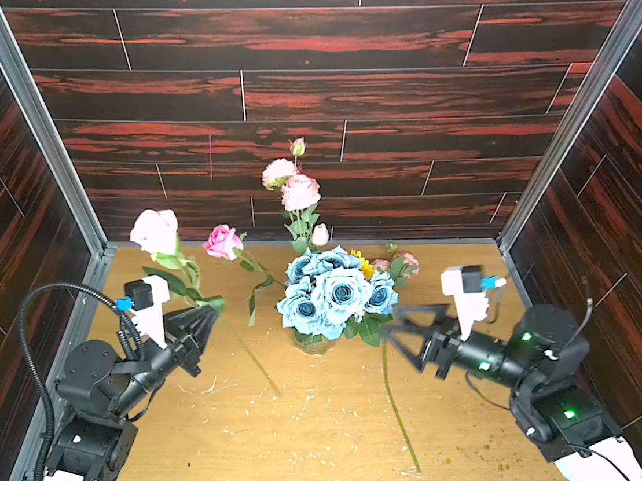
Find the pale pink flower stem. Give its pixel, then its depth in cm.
(401, 267), 108.6 cm
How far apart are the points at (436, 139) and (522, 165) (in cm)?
25.9
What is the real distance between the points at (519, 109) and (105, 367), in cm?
99.0
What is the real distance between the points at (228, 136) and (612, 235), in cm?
82.9
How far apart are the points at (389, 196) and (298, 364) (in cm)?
50.3
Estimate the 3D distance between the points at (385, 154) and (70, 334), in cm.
90.1
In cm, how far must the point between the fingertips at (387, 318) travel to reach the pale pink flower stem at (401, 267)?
49.8
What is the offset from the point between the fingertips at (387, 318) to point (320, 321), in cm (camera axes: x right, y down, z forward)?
-9.4, 0.8, 4.2
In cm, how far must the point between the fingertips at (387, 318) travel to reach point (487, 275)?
14.7
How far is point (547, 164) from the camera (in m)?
1.027
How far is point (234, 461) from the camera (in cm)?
85.3
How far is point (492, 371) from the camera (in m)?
0.543
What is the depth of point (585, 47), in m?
0.846
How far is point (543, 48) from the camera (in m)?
0.833
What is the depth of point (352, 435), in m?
0.881
